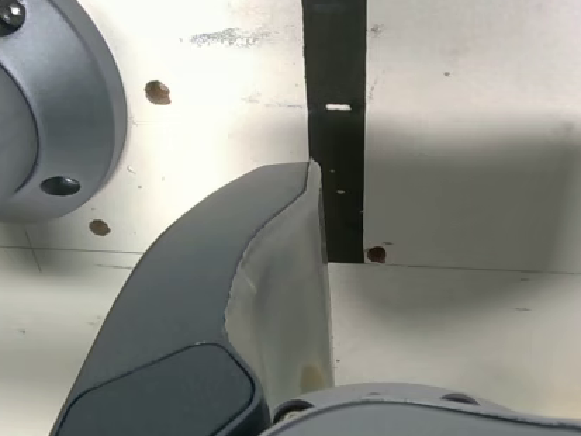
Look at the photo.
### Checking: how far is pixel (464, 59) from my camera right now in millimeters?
About 172 millimetres.

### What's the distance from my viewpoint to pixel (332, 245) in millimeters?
222 millimetres from the camera.

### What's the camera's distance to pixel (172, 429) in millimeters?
66 millimetres, roughly.

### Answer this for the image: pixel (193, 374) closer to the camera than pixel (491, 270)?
yes

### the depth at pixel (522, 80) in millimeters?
173 millimetres or so.

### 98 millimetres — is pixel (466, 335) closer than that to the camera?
no

